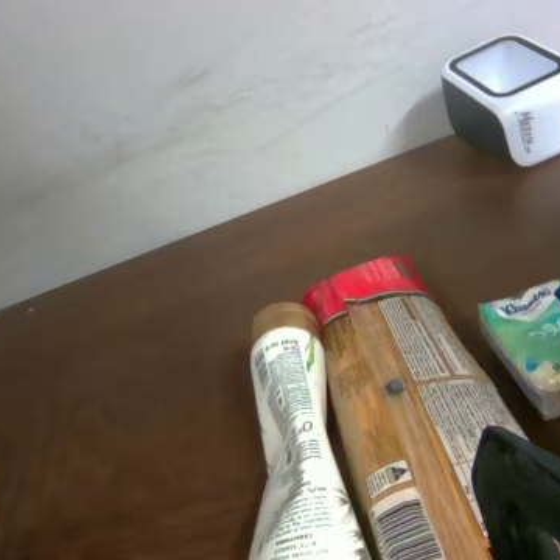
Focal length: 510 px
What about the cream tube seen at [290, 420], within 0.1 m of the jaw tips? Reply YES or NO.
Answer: NO
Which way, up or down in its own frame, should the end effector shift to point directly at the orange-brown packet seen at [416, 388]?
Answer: down
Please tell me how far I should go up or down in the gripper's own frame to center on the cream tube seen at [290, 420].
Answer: down 0.111 m
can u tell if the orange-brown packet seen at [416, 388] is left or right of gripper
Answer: right
